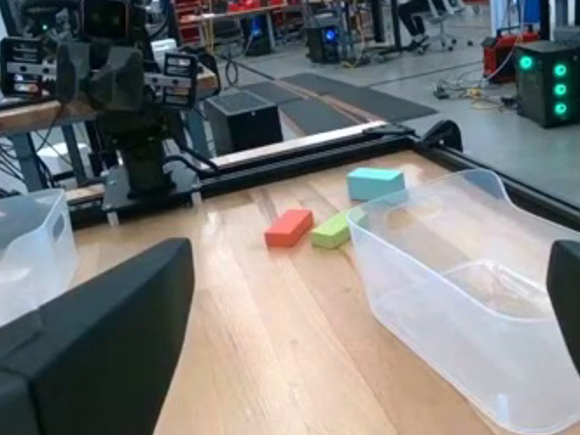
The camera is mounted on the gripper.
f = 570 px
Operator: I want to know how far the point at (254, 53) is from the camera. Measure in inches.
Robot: Depth: 225.8 inches.
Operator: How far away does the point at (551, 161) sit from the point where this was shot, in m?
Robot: About 2.942 meters from the camera.
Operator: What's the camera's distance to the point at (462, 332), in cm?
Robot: 31.5 centimeters from the camera.
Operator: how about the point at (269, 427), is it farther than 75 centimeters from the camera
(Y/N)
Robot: N
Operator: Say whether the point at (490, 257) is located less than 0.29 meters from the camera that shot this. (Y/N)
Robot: N
